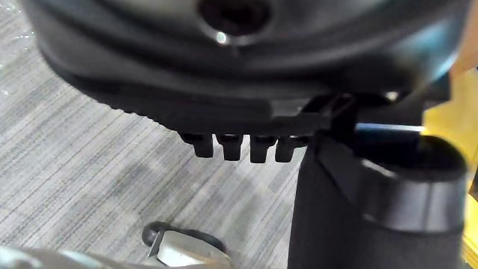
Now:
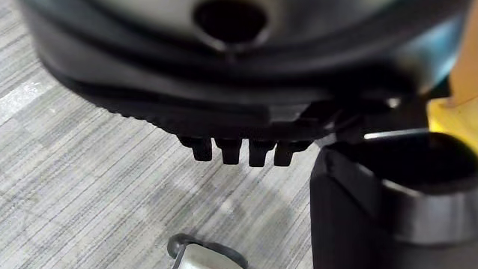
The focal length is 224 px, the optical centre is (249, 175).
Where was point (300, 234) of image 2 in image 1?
[277, 217]
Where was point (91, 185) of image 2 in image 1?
[55, 174]
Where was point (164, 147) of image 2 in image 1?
[134, 132]
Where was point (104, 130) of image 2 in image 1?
[65, 113]
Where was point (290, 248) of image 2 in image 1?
[267, 231]
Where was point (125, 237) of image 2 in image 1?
[96, 228]
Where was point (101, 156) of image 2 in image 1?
[64, 143]
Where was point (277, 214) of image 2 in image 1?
[254, 199]
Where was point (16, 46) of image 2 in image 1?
out of view
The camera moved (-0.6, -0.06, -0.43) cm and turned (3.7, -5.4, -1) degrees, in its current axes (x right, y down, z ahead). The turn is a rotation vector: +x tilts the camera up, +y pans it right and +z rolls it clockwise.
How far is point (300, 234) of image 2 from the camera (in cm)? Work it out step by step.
Same point in image 1: (277, 217)
Lens distortion: small
Without the rotation = (277, 217) rotated by (-3.7, 5.4, 1) degrees = (298, 234)
Disparity in x = 298 - 300 = -2 px, too small to triangulate
Depth by eye ≈ 62.5 cm
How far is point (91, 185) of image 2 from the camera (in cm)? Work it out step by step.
Same point in image 1: (55, 174)
Lens distortion: small
Without the rotation = (55, 174) rotated by (-3.7, 5.4, 1) degrees = (89, 185)
Disparity in x = 89 - 91 = -2 px, too small to triangulate
Depth by eye ≈ 57.1 cm
